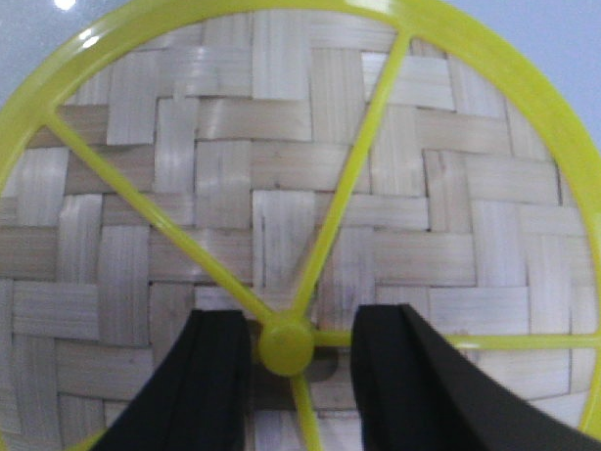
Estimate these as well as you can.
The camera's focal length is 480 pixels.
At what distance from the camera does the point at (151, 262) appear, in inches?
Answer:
Looks like 5.3 in.
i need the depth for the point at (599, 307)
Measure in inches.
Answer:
Approximately 6.0 in.
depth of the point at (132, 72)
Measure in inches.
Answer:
The depth is 5.6 in.
